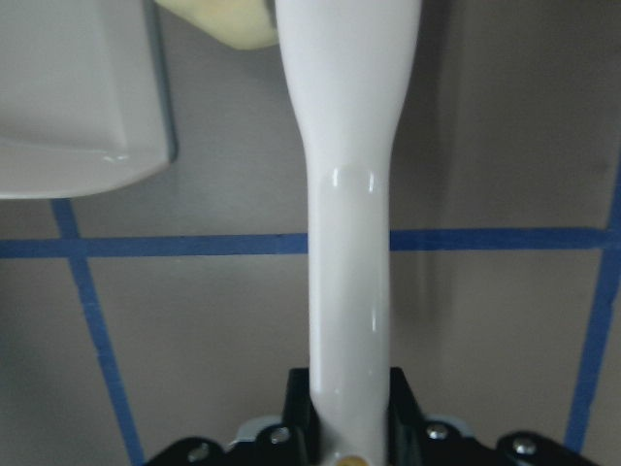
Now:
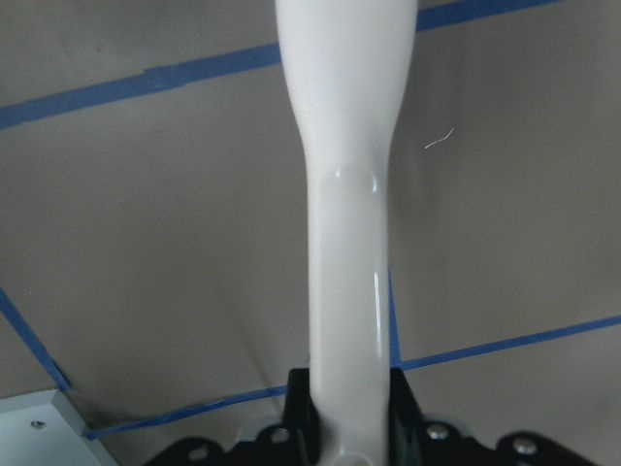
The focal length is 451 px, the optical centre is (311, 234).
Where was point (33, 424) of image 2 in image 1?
out of view
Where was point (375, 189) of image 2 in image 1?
moved
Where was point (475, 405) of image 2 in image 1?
out of view
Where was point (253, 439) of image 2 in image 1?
on the gripper
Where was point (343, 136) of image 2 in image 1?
moved
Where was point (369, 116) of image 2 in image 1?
moved
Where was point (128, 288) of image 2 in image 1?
out of view
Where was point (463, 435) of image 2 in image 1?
on the gripper
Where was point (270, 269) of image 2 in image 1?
out of view
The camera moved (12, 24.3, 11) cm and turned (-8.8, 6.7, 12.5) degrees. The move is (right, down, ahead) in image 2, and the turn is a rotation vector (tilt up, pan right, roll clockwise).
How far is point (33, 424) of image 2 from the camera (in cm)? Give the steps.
Match in image 1: out of view, so can't triangulate
Depth by eye ~ 31.9 cm
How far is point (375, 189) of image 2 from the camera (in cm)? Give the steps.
Match in image 1: it moved, so can't triangulate
Depth by eye ~ 12.3 cm
